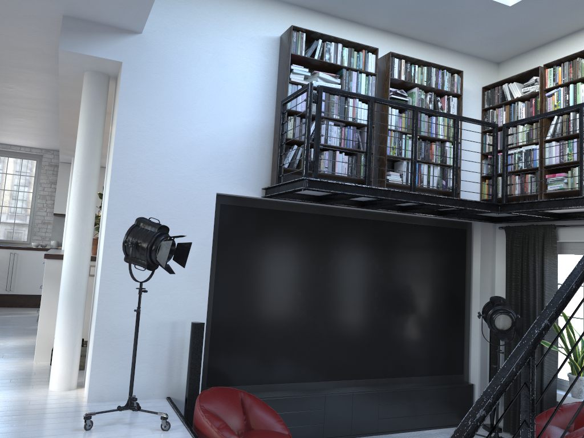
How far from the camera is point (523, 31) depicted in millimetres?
5670

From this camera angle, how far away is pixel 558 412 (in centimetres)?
485

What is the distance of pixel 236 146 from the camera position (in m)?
5.01

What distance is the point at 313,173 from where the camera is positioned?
170 inches

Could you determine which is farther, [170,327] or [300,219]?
[300,219]

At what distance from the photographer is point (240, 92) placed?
507 cm

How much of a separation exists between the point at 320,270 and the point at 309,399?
1.31m

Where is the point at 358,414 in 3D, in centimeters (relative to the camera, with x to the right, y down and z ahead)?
(71, 230, 539)

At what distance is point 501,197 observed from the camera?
6.01 m

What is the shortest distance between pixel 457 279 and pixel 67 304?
4.37 metres

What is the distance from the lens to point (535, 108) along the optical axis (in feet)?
18.7

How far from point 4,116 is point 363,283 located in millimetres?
6441

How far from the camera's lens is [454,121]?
5.02m

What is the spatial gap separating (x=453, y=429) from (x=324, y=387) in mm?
1735

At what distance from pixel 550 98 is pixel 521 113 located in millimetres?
378

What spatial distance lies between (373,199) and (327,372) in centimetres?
189

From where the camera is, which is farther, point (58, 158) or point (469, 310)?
point (58, 158)

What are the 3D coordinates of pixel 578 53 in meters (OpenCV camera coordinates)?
(2.98, -1.51, 5.27)

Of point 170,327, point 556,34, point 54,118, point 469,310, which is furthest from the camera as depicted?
point 54,118

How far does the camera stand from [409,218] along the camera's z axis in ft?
19.5

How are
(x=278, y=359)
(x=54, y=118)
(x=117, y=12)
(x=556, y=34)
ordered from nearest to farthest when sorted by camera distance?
1. (x=117, y=12)
2. (x=278, y=359)
3. (x=556, y=34)
4. (x=54, y=118)

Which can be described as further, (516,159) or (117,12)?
(516,159)

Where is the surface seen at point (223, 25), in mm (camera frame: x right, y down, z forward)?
(-686, -1726, 5048)
